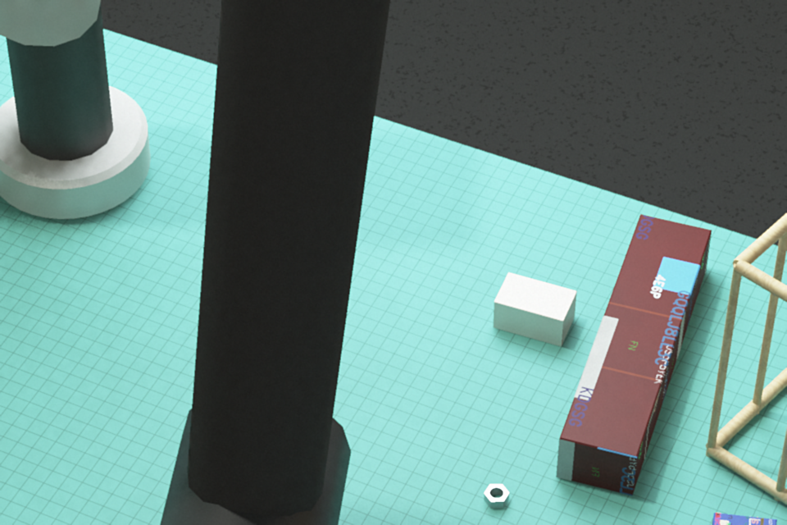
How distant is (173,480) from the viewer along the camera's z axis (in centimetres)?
128.5

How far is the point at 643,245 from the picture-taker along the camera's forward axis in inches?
60.48

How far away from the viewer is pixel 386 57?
2.704 metres

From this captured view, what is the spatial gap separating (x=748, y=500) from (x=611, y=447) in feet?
0.299

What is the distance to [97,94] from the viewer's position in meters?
1.568

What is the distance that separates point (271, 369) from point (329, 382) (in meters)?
0.044

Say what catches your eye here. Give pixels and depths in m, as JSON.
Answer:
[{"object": "box", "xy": [634, 356], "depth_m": 1.469}, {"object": "block", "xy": [534, 309], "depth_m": 1.513}]

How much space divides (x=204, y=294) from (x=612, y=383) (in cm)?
37.5

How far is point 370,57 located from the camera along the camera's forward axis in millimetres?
1037

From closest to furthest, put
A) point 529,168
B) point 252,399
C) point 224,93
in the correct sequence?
point 224,93, point 252,399, point 529,168

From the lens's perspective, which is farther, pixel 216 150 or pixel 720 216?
pixel 720 216

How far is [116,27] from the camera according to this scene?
2.738 meters

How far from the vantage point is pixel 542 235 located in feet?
5.229

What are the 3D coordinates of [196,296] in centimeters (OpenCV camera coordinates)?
(-12.6, 2.2, 155.3)

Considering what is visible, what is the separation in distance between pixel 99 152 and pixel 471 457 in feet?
1.099

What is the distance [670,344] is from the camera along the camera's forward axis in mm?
1477

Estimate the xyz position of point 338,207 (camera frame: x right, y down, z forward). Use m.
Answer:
(-0.025, -0.025, 1.094)

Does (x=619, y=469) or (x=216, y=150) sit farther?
(x=619, y=469)
